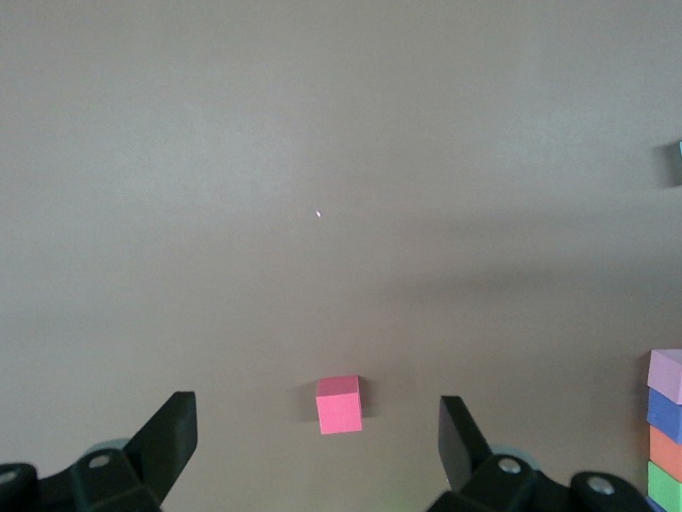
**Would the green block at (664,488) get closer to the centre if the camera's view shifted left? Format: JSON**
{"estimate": "no"}

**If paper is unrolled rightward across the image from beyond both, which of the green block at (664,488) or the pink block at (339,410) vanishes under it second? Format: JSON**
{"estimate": "the green block"}

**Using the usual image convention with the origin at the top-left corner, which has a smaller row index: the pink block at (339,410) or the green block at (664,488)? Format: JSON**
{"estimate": "the pink block"}

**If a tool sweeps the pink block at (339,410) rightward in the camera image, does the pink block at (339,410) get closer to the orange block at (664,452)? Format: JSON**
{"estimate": "yes"}

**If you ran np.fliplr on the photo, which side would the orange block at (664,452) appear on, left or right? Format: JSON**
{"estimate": "left"}

